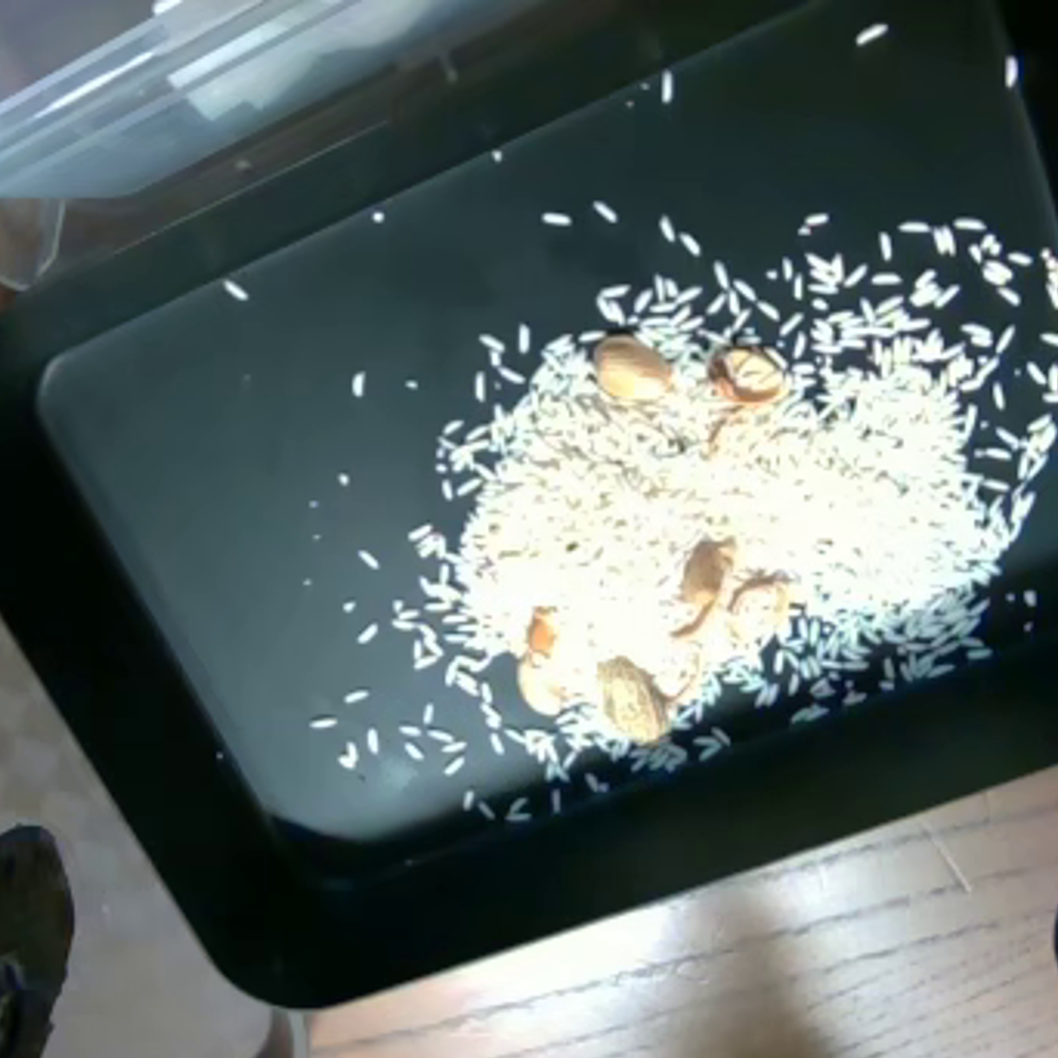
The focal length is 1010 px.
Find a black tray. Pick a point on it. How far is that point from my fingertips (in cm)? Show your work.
Where the fingertips would meet: at (547, 921), depth: about 9.5 cm
Black tray: at (190, 589), depth: about 26.8 cm
Forward = object depth - fingertip depth = 26.8 - 9.5 = 17.3 cm
Right of the fingertips: about -9.6 cm
Down from the fingertips: about -2.5 cm
Total distance = sqrt(forward^2 + right^2 + down^2) = sqrt(17.3^2 + (-9.6)^2 + (-2.5)^2) = 19.9 cm
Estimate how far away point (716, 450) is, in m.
0.248
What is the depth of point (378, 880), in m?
0.290
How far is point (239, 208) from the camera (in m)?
0.213
